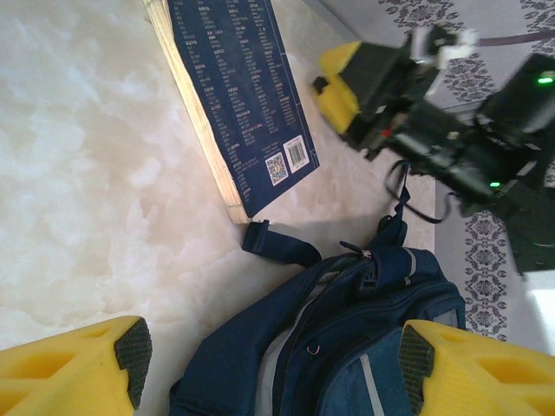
In comparison with the book, is the bag at 313,350 positioned left or right in the photo? right
Hey, if I nudge the gripper 0.1 metres forward, are the fingertips going to end up past the book? nope
To get the book to the bag at 313,350, which way does it have to go in the frame: down or up? down
